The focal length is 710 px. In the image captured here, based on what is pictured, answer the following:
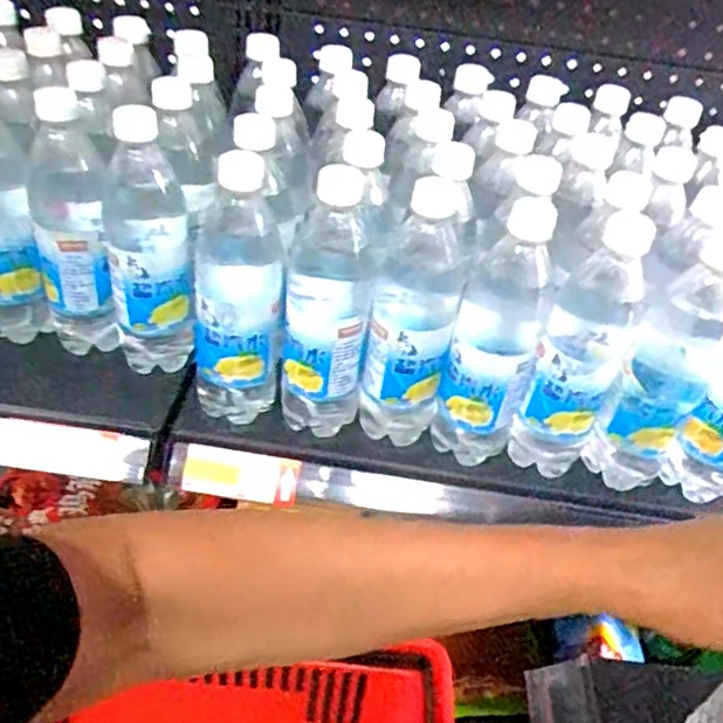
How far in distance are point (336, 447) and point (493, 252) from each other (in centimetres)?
22.1

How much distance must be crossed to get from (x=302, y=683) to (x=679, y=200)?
547 millimetres

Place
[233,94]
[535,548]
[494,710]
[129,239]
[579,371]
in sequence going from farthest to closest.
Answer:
1. [494,710]
2. [233,94]
3. [129,239]
4. [579,371]
5. [535,548]

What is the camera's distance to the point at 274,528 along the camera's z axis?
34.1 cm

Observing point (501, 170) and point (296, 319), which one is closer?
point (296, 319)

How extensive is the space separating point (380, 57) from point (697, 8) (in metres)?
0.30

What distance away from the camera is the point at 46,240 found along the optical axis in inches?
22.36

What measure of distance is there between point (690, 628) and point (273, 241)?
1.234 feet

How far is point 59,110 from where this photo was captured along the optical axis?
545mm

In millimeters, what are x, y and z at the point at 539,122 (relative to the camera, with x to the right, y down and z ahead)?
(173, -232, 691)

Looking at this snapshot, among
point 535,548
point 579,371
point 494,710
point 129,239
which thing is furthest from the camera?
point 494,710

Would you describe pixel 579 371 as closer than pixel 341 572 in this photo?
No

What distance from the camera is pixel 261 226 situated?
0.53m

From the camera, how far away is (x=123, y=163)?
53.0 centimetres

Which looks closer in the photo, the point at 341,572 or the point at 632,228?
the point at 341,572

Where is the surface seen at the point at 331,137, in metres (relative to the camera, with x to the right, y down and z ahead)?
(-0.026, -0.198, 0.628)

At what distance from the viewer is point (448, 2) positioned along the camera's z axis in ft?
2.31

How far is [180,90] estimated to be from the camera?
616 millimetres

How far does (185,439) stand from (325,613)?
0.30 m

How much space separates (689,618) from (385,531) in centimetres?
14.2

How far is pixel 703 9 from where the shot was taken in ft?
2.16

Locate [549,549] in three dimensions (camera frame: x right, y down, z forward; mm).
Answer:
(87, 87, 329)

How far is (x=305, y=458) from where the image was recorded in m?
0.60
